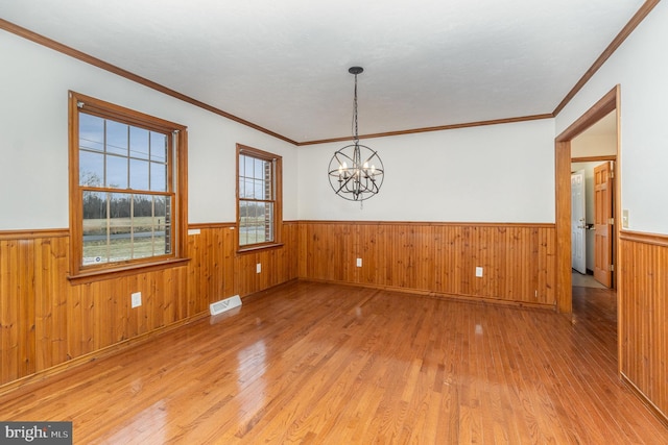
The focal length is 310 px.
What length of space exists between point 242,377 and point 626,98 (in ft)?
11.2

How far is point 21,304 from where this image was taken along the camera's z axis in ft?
7.26

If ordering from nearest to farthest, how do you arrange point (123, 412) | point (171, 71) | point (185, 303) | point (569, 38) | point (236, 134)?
point (123, 412), point (569, 38), point (171, 71), point (185, 303), point (236, 134)

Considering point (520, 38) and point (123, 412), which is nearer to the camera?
point (123, 412)

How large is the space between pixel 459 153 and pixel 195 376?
4.17 metres

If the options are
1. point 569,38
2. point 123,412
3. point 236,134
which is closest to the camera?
point 123,412

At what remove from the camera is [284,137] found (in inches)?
205

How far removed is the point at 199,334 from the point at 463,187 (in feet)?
12.7

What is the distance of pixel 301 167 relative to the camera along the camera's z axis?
18.6 ft

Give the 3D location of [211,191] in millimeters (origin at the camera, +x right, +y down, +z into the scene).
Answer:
(-1502, -383, 3830)

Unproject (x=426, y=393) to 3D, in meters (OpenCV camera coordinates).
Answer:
(0.63, 1.17, 2.14)

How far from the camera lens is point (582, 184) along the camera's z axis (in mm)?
6000

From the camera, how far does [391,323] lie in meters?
3.48

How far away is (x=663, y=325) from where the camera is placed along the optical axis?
6.07 feet

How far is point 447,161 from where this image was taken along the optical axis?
459 centimetres

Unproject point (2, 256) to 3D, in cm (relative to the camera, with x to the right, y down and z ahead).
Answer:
(-225, 23, 212)

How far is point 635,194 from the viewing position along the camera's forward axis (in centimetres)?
213

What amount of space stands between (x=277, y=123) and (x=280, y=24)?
7.78 ft

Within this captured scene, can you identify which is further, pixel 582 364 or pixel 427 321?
pixel 427 321

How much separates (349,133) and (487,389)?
3.92 metres

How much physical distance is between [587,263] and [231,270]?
21.3ft

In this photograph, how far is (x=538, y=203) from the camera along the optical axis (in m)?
4.10

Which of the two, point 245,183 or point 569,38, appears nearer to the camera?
point 569,38
